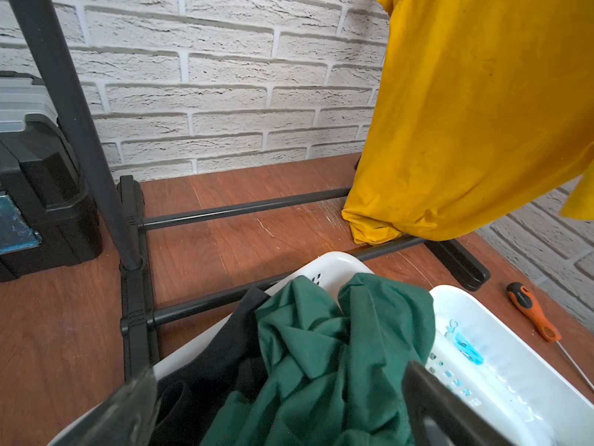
> Depth to the point at (165, 107), please.
[1] 46 cm [2] 214 cm [3] 128 cm [4] 77 cm
[1]
> Estimate the camera's range to the point at (361, 141).
[1] 151 cm [2] 79 cm
[2]
> how far away is the point at (264, 254) from the camera in this shot
[1] 72 cm [2] 44 cm
[2]
> Estimate depth: the point at (300, 73).
[1] 55 cm [2] 29 cm
[1]
> So how far is the point at (300, 73) from the point at (264, 254)?
[1] 126 cm [2] 84 cm [3] 38 cm [4] 57 cm
[3]
> For this image, determine the depth of the point at (529, 178).
[1] 32 cm [2] 51 cm
[1]
> Is it more than 90 cm from the camera to the point at (295, 29)?
[1] Yes [2] No
[2]
> How far away from the viewer does the point at (154, 414) sit?
[1] 30 cm [2] 16 cm [3] 9 cm
[3]
